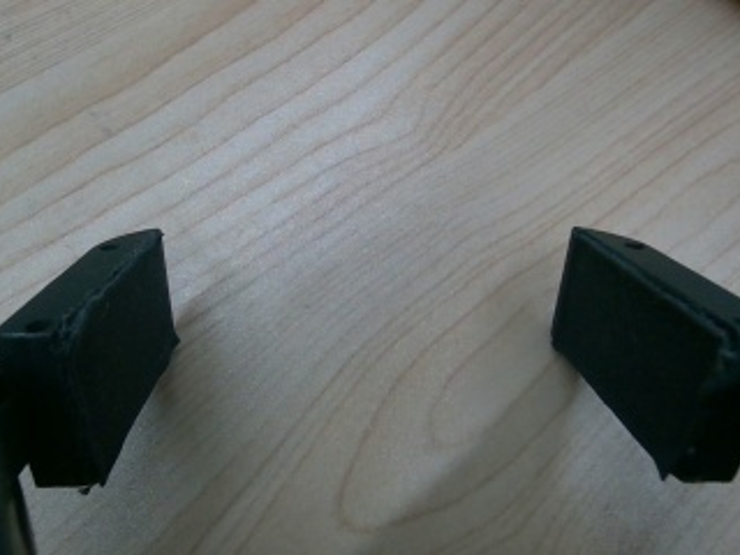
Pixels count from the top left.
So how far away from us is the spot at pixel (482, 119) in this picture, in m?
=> Somewhere near 0.132 m.
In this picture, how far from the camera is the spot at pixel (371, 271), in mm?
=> Approximately 112 mm.
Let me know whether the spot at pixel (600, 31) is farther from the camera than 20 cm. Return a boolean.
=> False
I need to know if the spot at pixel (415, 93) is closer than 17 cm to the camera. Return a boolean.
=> True
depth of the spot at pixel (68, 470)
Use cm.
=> Roughly 5.9 cm from the viewpoint.
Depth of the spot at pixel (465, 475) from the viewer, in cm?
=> Its depth is about 9.7 cm.
